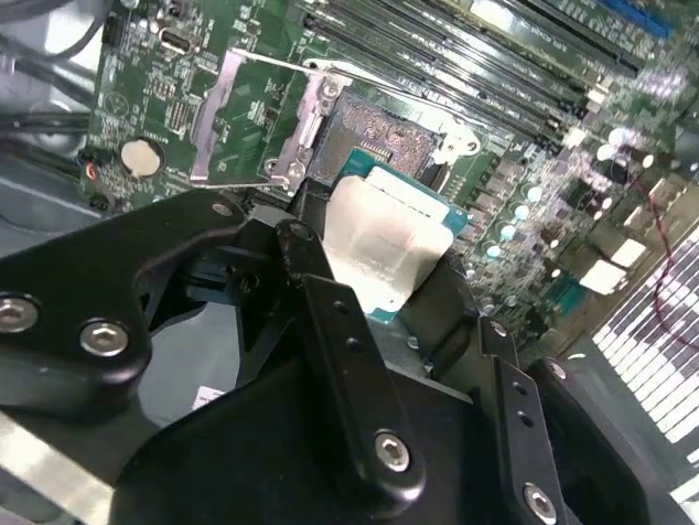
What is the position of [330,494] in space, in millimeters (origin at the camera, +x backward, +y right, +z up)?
(-62, -3, -33)

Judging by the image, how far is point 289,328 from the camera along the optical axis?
0.299 ft

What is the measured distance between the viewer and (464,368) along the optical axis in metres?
0.11

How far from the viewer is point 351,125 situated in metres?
0.23

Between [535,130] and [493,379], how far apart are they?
7.22 inches

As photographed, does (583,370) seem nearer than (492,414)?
No

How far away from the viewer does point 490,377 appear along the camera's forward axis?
9.8 cm

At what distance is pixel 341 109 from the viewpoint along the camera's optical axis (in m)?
0.22

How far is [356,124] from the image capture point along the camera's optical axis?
0.748 feet

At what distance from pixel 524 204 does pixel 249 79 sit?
16.9 centimetres

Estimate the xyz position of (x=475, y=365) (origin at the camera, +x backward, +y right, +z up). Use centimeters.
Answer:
(-10.8, 3.1, -2.6)

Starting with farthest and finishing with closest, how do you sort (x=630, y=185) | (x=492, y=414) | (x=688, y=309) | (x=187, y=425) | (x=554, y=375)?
(x=630, y=185) → (x=688, y=309) → (x=554, y=375) → (x=492, y=414) → (x=187, y=425)

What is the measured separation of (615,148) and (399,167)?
0.12m

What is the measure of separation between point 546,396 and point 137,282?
0.320 ft

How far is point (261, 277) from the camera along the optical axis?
10.8cm

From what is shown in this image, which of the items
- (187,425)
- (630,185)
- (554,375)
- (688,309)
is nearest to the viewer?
(187,425)

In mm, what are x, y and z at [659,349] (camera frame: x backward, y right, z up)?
(-224, 160, -45)

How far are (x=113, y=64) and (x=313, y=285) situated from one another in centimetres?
19.5

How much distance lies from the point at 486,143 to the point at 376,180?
0.13 m

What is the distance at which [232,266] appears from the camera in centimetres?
10.5

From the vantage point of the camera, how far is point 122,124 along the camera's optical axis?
229 millimetres

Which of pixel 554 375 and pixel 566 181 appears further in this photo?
pixel 566 181
